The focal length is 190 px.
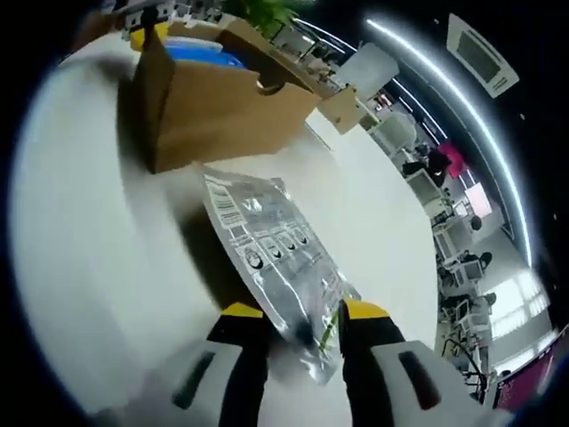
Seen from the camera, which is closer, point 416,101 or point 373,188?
point 373,188

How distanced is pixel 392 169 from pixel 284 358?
0.758 meters

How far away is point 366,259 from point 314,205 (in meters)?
0.098

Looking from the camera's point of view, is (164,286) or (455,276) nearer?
(164,286)

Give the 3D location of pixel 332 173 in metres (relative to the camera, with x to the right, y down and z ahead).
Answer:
(0.053, -0.069, 0.291)

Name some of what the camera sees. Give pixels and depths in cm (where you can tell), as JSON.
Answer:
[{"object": "box", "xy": [213, 102], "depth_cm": 9.5}, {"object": "clear plastic bag", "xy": [267, 240]}, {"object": "table", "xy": [89, 222]}]

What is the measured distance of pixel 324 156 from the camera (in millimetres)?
308

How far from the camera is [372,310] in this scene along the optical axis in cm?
8.9

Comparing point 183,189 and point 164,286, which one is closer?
point 164,286

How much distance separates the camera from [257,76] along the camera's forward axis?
9.7 centimetres

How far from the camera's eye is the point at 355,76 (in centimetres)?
350.4

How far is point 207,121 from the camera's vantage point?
0.106 m

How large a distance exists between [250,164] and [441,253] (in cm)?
270.2

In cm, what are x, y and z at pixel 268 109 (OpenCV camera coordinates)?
(-2.6, -9.0, 13.7)

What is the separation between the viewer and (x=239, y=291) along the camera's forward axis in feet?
0.379

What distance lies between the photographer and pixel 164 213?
10.7cm

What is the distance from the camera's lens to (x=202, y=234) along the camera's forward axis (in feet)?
0.390

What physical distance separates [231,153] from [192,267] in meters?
0.110
